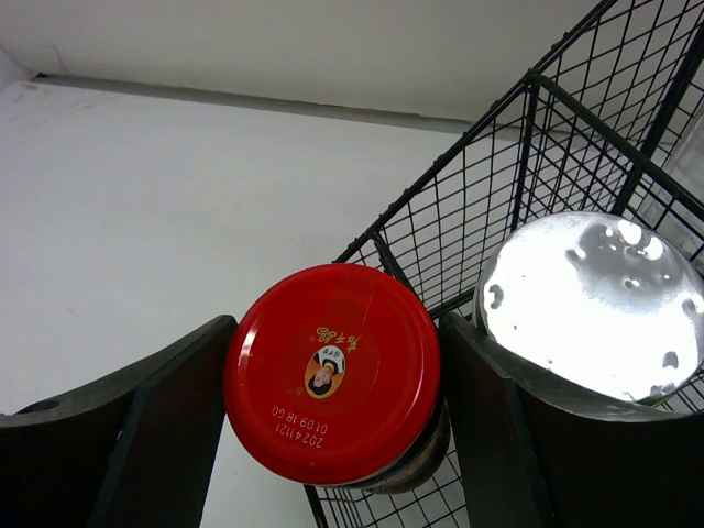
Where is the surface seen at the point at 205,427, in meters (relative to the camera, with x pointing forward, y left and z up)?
(0.113, 0.039, -0.042)

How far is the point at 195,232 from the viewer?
414mm

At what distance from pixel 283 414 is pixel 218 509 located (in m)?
0.228

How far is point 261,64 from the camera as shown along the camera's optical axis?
46.1 centimetres

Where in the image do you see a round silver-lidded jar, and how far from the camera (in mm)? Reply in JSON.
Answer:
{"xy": [594, 304], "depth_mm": 112}

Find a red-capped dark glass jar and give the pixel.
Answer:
(329, 380)

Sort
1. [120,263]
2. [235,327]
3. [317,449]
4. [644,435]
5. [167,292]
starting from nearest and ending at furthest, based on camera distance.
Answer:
[644,435], [317,449], [235,327], [167,292], [120,263]

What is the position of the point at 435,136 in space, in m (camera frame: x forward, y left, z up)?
(0.401, -0.075, 0.120)

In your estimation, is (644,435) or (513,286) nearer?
(644,435)

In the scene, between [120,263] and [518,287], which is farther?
[120,263]

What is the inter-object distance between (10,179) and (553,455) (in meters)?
0.665

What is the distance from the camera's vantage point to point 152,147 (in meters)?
0.492

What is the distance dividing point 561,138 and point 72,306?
0.471 meters

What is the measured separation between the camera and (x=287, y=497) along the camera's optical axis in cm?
28.3

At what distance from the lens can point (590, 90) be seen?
345mm

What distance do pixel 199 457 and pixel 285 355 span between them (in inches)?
1.31

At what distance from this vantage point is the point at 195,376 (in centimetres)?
10.7

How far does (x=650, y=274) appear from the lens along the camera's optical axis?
111 mm

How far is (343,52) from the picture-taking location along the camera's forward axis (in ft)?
1.334
